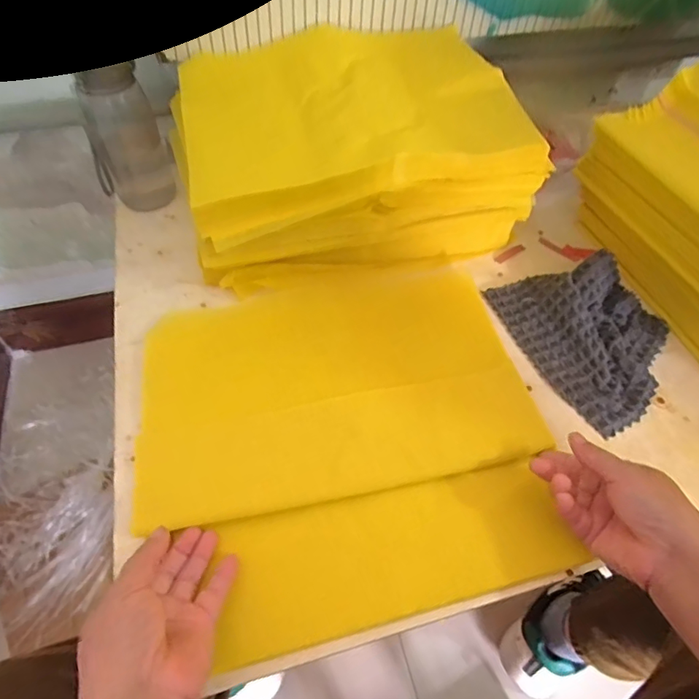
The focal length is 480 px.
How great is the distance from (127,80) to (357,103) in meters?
0.256

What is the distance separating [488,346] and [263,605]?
314mm

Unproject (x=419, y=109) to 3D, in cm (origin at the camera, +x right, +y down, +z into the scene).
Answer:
(7.2, -24.9, 49.8)

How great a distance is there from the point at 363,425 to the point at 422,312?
0.142 meters

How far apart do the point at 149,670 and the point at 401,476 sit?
0.229 metres

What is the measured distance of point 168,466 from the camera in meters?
0.408

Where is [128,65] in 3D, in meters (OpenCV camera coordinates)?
(-0.242, -0.311, 0.524)

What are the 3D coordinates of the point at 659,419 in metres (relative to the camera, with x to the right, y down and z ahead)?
(0.299, 0.067, 0.462)

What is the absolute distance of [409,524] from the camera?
1.291 ft

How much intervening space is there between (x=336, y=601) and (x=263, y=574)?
5.9 cm

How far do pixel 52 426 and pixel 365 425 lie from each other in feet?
2.267

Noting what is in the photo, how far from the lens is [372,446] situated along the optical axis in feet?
1.418

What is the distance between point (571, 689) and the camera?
2.049 ft

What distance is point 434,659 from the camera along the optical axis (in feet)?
2.273

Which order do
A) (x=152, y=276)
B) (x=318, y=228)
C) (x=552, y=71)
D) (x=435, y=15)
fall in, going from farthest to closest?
1. (x=552, y=71)
2. (x=435, y=15)
3. (x=152, y=276)
4. (x=318, y=228)

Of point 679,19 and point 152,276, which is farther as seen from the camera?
point 679,19

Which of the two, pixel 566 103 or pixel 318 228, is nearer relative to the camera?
pixel 318 228

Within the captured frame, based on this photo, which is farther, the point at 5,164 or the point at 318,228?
the point at 5,164

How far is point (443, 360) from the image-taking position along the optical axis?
480 mm

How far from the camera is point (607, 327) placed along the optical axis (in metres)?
0.506

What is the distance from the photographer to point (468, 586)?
1.211 feet

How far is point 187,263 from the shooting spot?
0.575 m

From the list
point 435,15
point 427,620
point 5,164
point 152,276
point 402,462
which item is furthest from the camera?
point 5,164
